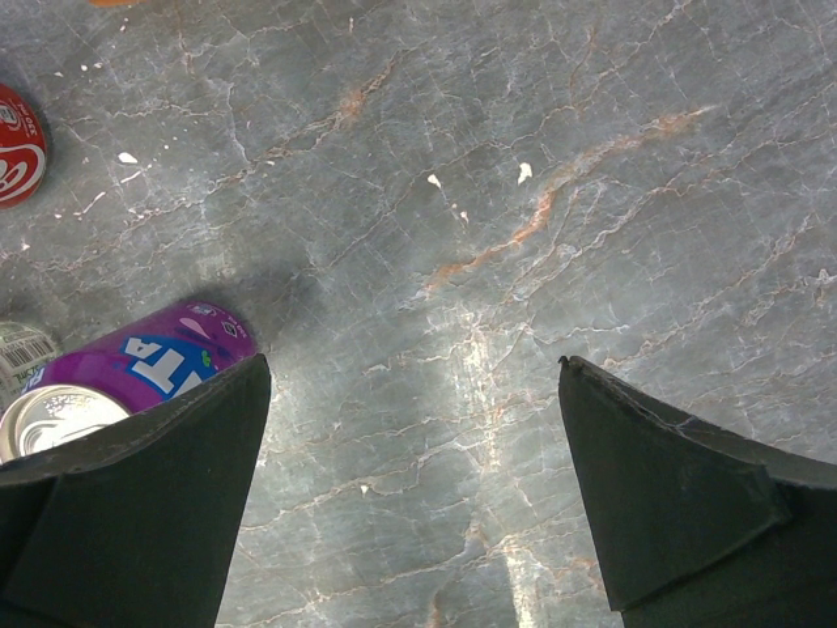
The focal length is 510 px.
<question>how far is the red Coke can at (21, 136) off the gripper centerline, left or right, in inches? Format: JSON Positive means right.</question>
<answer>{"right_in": -7}</answer>
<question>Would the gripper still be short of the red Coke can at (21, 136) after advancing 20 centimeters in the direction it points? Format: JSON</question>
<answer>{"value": false}</answer>
